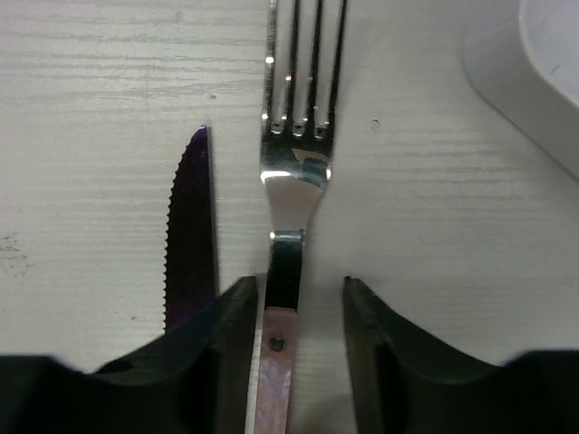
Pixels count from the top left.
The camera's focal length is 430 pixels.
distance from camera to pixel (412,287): 5.8 inches
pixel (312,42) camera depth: 5.3 inches
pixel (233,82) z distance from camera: 5.5 inches
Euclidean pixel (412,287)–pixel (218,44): 4.0 inches
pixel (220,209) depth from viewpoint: 5.8 inches
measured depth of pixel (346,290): 5.1 inches
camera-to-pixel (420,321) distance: 5.9 inches
